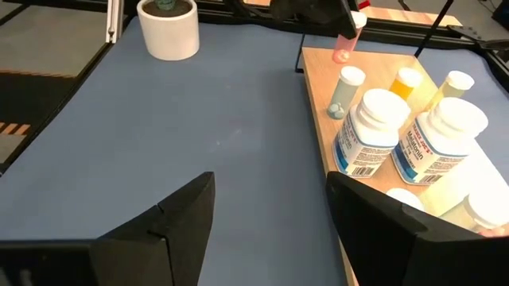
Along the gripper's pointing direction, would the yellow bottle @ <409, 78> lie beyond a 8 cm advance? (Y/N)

Y.

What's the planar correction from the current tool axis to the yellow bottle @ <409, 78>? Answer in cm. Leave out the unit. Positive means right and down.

[16.2, -2.1]

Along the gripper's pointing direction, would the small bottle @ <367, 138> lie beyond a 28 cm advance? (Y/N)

N.

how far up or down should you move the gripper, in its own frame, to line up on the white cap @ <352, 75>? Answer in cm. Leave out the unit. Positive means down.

-2.4

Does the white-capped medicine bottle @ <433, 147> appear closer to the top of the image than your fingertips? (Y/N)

Y.

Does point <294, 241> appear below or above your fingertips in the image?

Below.

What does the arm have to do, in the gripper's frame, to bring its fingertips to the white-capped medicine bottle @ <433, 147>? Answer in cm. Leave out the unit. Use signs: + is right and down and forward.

[15.1, 3.0, 11.7]

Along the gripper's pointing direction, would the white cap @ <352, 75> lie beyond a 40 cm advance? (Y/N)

N.

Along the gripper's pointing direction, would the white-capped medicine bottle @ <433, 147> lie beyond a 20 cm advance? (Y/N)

N.

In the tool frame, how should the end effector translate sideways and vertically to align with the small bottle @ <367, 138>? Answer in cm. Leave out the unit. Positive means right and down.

[8.8, 2.1]

